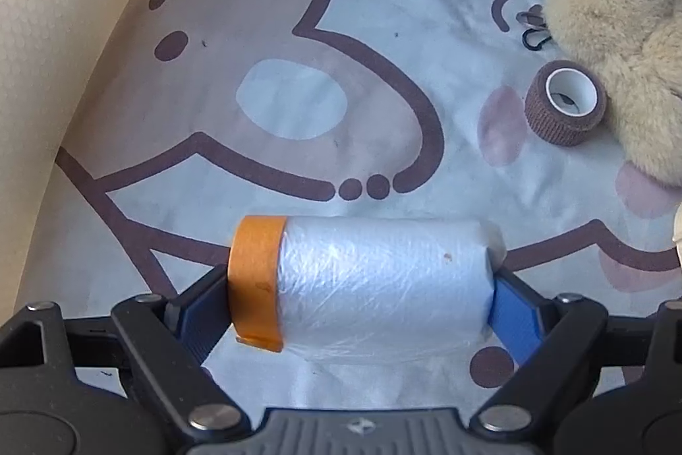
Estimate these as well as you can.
For someone standing opposite the camera and facing it, is the plastic-wrapped roll at 341,289 to their right or left of the small brown roll at 564,99?
right
Working rightmost-first in the camera view, which should be grasped before the other, the small brown roll at 564,99 or the plastic-wrapped roll at 341,289?
the small brown roll
For a loop over y counting up from 0 in top-left-origin pixel coordinates, which is reached first, the small brown roll at 564,99 or the plastic-wrapped roll at 341,289?
the small brown roll
Towing the small brown roll at 564,99 and the plastic-wrapped roll at 341,289 away from the lens together, is the plastic-wrapped roll at 341,289 the trailing one?
yes
If each object's y is its pixel distance from the top edge of the image, which is nearer zero, the small brown roll at 564,99 or the plastic-wrapped roll at 341,289?
the small brown roll
